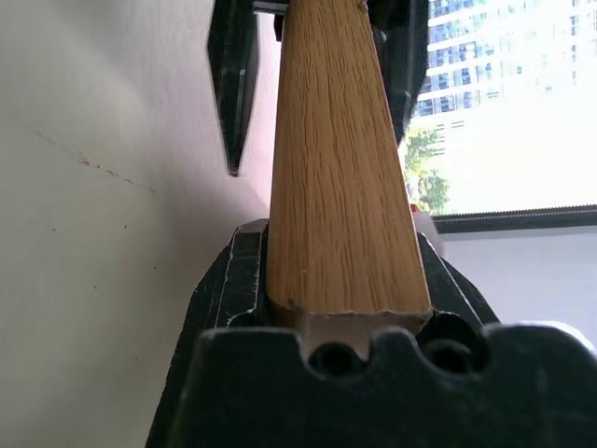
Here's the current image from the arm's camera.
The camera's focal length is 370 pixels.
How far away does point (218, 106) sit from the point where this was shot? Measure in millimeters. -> 127 mm.
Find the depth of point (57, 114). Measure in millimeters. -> 106 mm.
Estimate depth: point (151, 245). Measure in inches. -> 5.4 in.
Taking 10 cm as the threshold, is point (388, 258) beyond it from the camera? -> No.
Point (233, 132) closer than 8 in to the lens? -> Yes.
